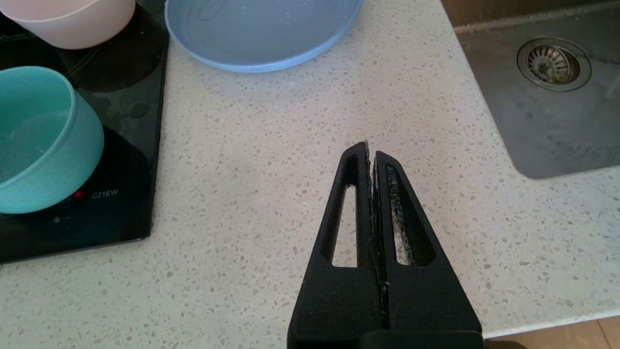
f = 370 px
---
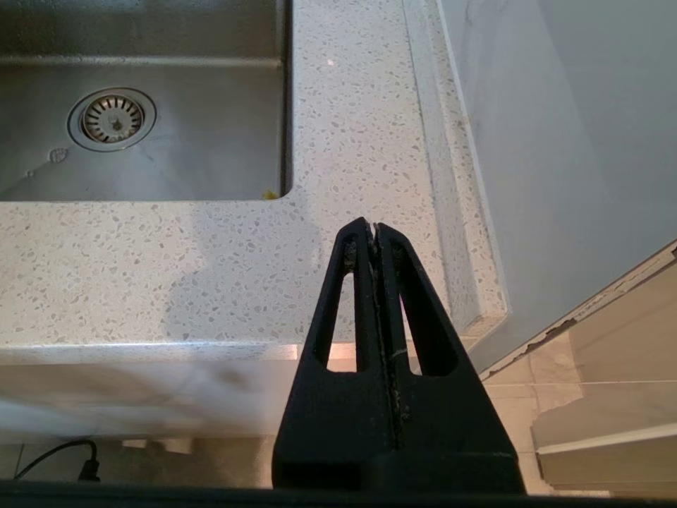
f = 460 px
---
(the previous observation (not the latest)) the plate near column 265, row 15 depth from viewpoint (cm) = 39.8
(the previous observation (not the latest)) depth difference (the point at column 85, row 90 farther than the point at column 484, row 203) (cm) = 9.9
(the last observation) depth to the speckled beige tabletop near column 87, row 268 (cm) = 29.6
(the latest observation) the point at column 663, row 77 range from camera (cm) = 13.8
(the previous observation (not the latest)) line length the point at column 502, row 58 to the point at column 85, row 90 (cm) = 60.3
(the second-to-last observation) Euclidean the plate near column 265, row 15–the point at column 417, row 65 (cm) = 17.2
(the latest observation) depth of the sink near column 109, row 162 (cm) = 56.6
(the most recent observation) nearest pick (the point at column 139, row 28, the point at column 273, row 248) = point at column 273, row 248
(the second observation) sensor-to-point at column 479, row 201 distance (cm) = 25.7
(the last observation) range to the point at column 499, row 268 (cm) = 23.9
